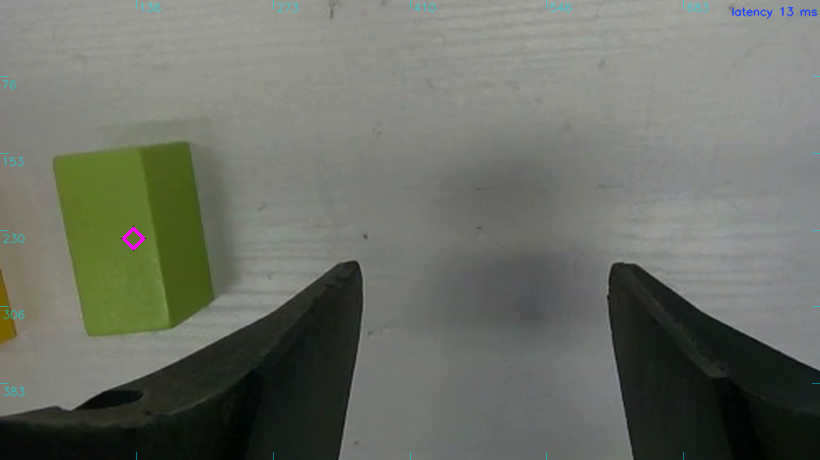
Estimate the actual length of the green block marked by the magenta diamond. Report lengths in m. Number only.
0.048
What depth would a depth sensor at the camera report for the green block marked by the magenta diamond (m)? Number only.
0.167
